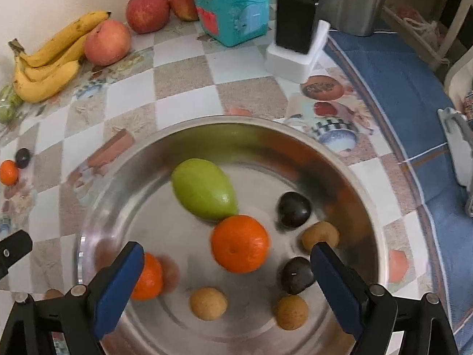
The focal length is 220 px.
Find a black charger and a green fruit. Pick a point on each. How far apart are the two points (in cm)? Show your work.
Black charger: at (298, 16), depth ≈ 15.1 cm
Green fruit: at (201, 186), depth ≈ 15.1 cm
Offset across the image ≈ 17.3 cm
Depth offset = 15.1 - 15.1 = 0.0 cm
Total distance = √(offset across the image² + depth offset²) = √(17.3² + 0.0²) = 17.3 cm
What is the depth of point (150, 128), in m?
0.211
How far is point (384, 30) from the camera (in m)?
0.252
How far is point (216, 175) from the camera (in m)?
0.154
